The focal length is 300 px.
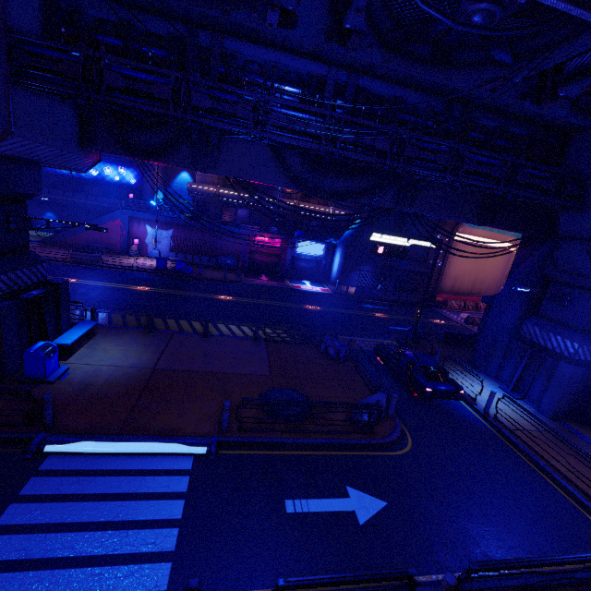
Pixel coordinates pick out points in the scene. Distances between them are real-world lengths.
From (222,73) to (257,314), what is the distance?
14.2 m

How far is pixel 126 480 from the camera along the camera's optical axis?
7.73m

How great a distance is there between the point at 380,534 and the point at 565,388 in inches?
471

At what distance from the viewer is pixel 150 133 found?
12.6 metres

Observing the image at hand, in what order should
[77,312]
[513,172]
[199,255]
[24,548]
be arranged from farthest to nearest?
[199,255]
[77,312]
[513,172]
[24,548]

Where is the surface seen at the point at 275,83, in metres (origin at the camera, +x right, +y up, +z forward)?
(-0.79, 8.45, 11.79)

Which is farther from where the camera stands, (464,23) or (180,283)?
(180,283)

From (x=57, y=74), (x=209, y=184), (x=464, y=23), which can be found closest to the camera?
(x=464, y=23)

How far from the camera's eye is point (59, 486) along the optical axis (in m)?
7.30

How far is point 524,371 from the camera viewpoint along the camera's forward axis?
15.4m

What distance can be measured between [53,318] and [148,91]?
32.9 feet

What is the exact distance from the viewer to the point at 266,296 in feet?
86.4

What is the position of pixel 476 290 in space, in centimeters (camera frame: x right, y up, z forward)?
(2320, 65, 3778)

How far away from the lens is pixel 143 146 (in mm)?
12734

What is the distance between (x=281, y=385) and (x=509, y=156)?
514 inches

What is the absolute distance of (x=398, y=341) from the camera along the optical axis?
21.0 metres

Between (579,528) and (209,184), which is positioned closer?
(579,528)

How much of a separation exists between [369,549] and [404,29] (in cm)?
1238

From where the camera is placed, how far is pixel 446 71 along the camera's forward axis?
26.9 feet

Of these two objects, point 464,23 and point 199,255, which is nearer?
point 464,23

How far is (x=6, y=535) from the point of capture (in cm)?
615

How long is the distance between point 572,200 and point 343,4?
41.9 feet

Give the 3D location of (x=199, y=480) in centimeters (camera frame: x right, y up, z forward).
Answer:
(-262, -507, 809)
